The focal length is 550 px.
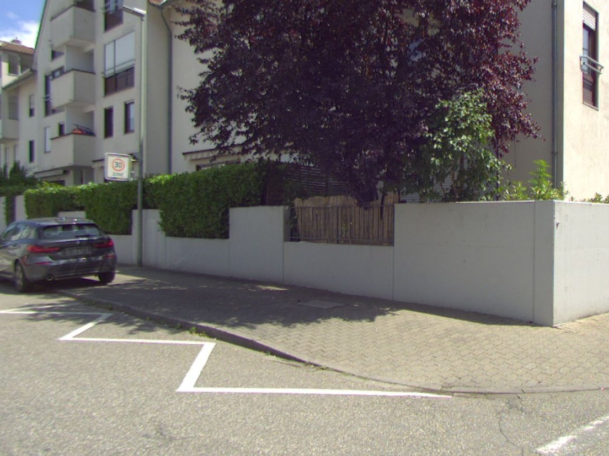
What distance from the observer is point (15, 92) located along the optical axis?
124 feet

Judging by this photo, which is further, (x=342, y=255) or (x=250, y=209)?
(x=250, y=209)

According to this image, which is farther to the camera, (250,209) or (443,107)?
(250,209)

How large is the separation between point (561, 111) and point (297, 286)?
6409 millimetres

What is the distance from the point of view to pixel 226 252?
43.4 ft

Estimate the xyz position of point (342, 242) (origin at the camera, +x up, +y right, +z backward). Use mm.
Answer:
(-255, 733, -10437)

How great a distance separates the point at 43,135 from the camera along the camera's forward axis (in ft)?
102

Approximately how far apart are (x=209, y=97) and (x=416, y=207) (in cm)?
405

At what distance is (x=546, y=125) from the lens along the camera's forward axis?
1091 centimetres

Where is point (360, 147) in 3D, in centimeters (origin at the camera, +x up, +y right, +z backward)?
(120, 88, -846)

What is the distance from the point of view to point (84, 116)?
2713 centimetres

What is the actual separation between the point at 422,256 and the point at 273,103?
333 centimetres

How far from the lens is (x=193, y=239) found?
14.3m

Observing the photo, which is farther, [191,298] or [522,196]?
[191,298]

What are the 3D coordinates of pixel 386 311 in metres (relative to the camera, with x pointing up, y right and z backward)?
(-1.22, 1.24, -8.21)

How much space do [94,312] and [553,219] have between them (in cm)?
725

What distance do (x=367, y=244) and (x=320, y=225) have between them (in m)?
1.44

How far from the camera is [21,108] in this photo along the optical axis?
37231 mm

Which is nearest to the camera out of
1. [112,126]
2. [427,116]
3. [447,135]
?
[447,135]

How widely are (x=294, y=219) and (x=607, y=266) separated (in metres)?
6.09

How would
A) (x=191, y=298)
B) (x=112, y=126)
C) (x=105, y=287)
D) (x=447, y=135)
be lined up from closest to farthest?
(x=447, y=135) < (x=191, y=298) < (x=105, y=287) < (x=112, y=126)

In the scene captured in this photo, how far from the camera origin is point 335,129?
9360mm

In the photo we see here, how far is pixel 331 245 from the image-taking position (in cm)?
1052
